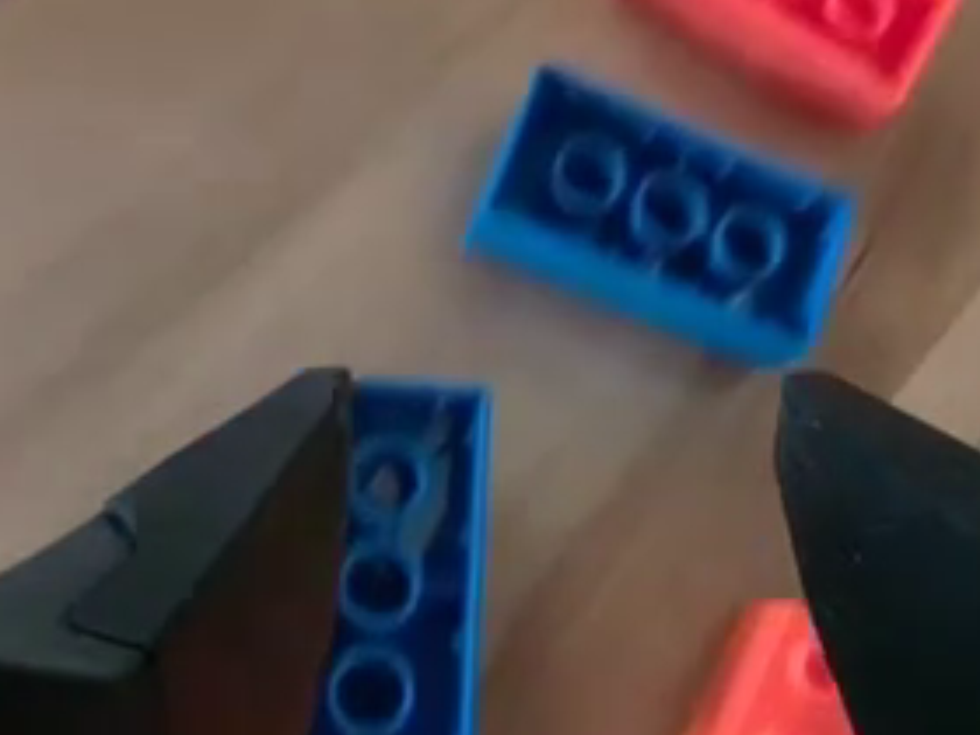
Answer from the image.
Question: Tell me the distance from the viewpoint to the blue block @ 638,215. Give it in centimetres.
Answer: 20.1 centimetres

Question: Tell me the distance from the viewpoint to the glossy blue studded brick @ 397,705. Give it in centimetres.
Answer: 17.4 centimetres

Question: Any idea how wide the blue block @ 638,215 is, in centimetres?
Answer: 3.5 centimetres

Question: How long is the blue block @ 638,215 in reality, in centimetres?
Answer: 6.5 centimetres

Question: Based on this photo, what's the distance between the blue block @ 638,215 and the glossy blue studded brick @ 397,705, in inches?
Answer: 3.5 inches

